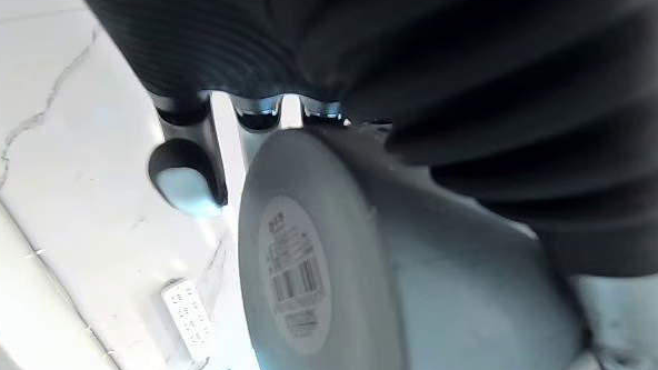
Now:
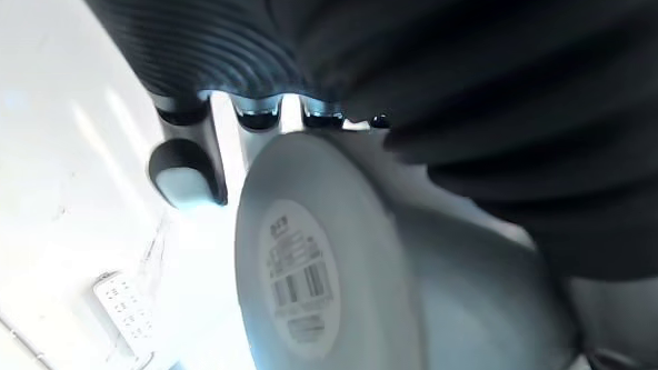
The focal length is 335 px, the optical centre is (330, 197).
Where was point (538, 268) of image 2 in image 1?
on the gripper
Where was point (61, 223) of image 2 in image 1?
[139, 231]
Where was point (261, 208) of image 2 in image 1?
on the gripper
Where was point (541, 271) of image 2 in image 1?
on the gripper
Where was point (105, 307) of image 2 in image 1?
[169, 311]
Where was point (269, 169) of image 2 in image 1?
on the gripper
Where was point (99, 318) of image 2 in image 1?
[163, 320]
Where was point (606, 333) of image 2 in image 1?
on the gripper
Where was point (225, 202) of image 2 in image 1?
on the gripper
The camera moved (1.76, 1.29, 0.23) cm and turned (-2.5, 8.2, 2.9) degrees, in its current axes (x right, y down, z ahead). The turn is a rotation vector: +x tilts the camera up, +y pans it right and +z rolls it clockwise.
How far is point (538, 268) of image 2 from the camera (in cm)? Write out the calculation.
Same point in image 1: it moves with the camera, so can't triangulate
Depth ≈ 7.3 cm
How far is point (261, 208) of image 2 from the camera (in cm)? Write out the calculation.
Same point in image 1: it moves with the camera, so can't triangulate
Depth ≈ 10.1 cm
